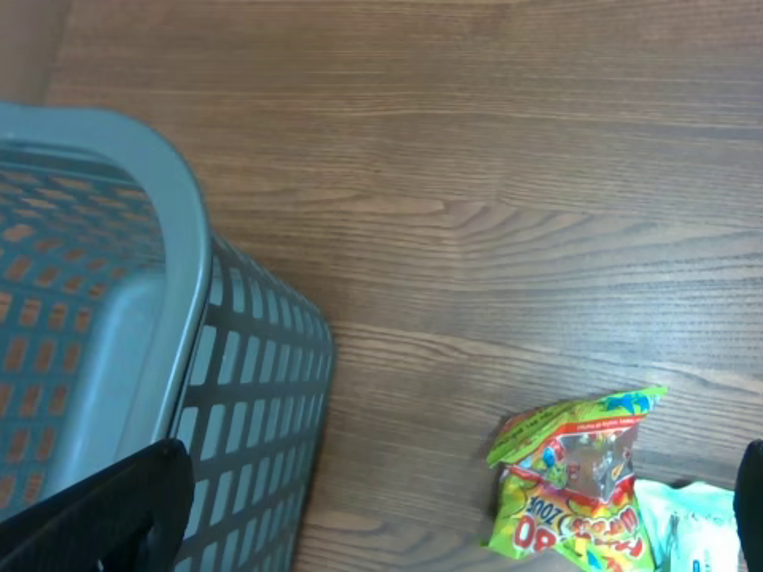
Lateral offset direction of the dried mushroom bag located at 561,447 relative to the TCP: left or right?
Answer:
right
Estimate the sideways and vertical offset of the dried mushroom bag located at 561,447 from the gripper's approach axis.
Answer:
7.8 centimeters right and 20.4 centimeters down
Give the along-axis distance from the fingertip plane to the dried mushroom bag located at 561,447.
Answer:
22.2 centimeters
